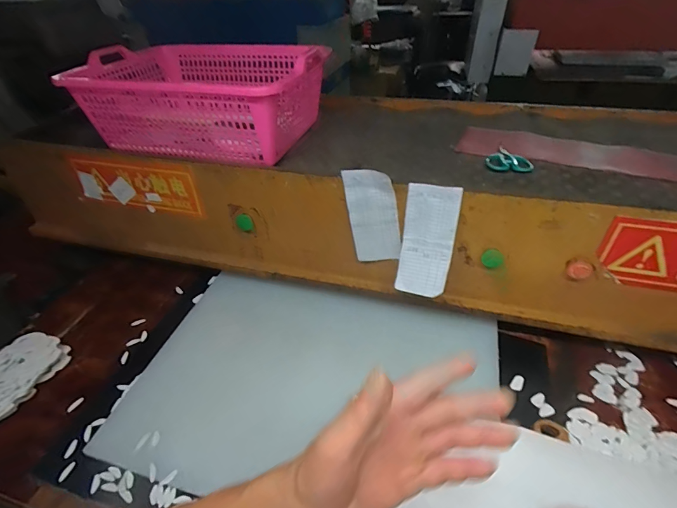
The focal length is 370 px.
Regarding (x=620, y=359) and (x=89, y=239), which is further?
(x=89, y=239)

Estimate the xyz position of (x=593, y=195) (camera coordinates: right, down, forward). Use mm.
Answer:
(461, -105, 666)

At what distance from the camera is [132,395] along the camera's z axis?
29.94 inches

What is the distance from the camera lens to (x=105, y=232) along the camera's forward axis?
1.029 m

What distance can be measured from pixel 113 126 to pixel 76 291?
1.582 feet

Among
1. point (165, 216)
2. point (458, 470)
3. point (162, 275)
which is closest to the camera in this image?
point (458, 470)

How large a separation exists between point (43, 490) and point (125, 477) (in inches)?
4.95

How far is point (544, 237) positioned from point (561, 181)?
0.387ft

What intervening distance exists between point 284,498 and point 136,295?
0.877m

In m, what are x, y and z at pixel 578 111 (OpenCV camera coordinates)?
(0.603, -0.357, 0.925)

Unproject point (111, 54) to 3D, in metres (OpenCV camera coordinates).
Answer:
(-0.539, -0.475, 0.876)

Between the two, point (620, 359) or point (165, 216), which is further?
point (165, 216)

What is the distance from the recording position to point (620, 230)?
61.3cm

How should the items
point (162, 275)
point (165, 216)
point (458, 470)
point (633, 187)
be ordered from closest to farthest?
point (458, 470) < point (633, 187) < point (165, 216) < point (162, 275)

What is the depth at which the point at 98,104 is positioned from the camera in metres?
0.791

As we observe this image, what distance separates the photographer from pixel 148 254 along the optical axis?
1.025 meters

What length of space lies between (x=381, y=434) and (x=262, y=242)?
652mm

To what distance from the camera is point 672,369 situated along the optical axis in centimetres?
75.8

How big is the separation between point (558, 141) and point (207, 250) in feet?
2.863

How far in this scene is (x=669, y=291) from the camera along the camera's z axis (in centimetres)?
65.4

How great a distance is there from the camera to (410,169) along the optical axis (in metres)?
0.759

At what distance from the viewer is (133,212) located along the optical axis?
3.117 feet

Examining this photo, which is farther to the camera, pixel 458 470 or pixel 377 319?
pixel 377 319
